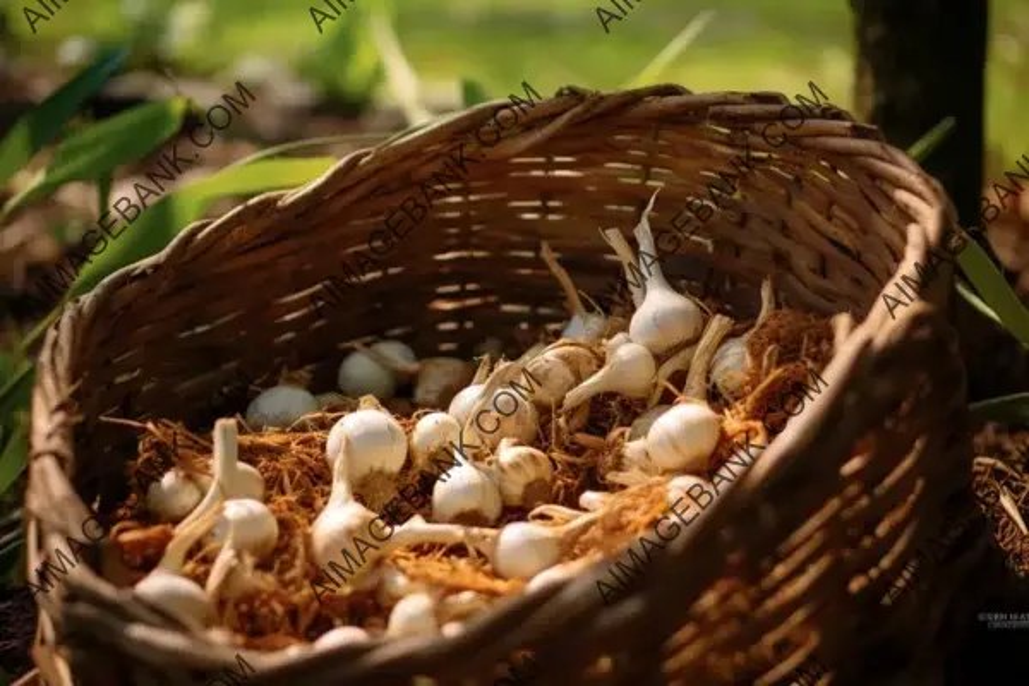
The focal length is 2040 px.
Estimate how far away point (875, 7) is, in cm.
149.1
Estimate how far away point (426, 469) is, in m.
1.29
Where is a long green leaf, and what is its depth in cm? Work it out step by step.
Position in the image: (192, 210)
Edges: (69, 292), (333, 158)
Apparent size = sqrt((333 - 69)^2 + (292 - 158)^2) = 296 px
True size: about 21.2 cm
Distance = focal length * true size / apparent size = 2040 * 21.2 / 296 = 146.1 cm
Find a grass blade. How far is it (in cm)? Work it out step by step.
Position in the image: (671, 50)
Edges: (623, 86), (714, 11)
Apparent size = sqrt((714 - 623)^2 + (86 - 11)^2) = 118 px
True size: about 9.3 cm
Distance = focal length * true size / apparent size = 2040 * 9.3 / 118 = 160.8 cm
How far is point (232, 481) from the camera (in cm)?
121.2
